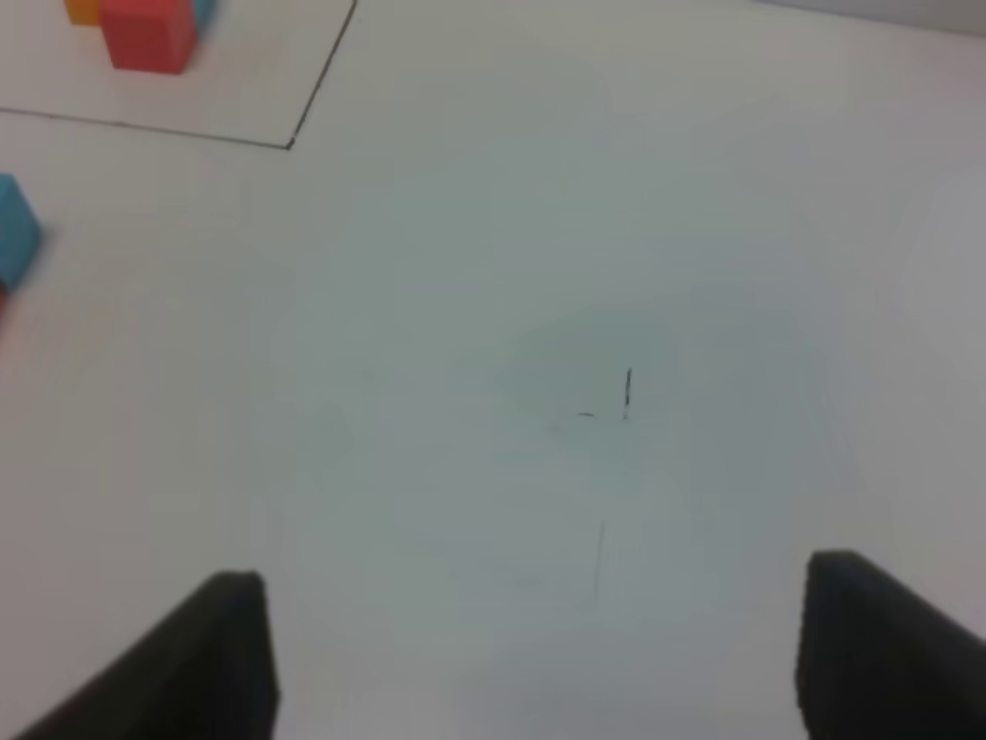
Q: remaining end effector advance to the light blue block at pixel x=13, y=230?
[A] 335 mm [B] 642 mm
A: A
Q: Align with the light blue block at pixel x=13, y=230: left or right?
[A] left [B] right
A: A
